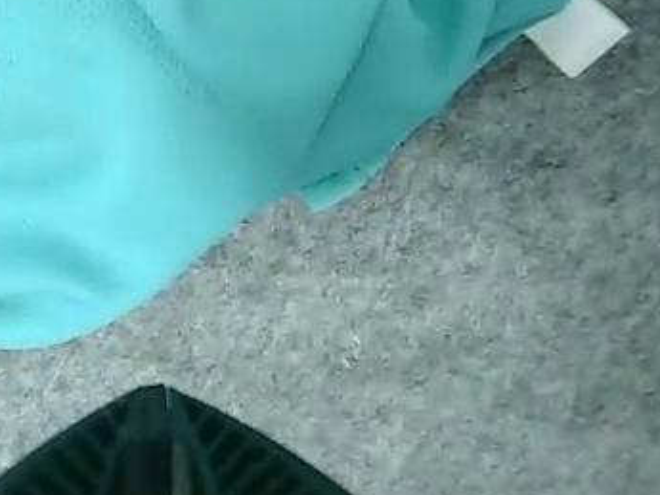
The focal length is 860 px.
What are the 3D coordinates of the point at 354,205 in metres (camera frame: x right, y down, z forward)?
(0.005, -0.009, 0.183)

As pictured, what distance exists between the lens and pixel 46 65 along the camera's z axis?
0.144 meters

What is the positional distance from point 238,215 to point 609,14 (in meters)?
0.074

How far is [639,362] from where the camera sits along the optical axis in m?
0.211

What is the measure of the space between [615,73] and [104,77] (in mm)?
101

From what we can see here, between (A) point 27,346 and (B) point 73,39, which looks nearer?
(B) point 73,39

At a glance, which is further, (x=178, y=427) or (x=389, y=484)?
(x=389, y=484)

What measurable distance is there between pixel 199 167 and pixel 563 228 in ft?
0.276

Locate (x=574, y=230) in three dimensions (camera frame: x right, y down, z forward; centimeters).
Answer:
(5.2, -0.4, 19.4)

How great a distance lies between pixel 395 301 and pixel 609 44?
2.64 inches

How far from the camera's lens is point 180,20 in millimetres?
130

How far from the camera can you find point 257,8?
5.36 inches

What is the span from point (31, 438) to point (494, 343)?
0.109 m

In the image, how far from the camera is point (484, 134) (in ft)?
0.595

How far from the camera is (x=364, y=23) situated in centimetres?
14.1

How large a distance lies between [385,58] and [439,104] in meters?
0.015

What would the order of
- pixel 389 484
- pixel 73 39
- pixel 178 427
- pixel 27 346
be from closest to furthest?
pixel 178 427 → pixel 73 39 → pixel 27 346 → pixel 389 484

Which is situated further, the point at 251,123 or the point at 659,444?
the point at 659,444

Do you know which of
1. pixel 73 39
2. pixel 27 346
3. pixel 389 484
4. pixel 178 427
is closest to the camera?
pixel 178 427

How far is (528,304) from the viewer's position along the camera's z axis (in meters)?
0.199

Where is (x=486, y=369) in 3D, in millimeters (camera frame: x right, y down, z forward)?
(36, 28, 205)

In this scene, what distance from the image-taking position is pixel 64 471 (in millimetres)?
109

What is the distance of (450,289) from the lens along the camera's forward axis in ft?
0.639
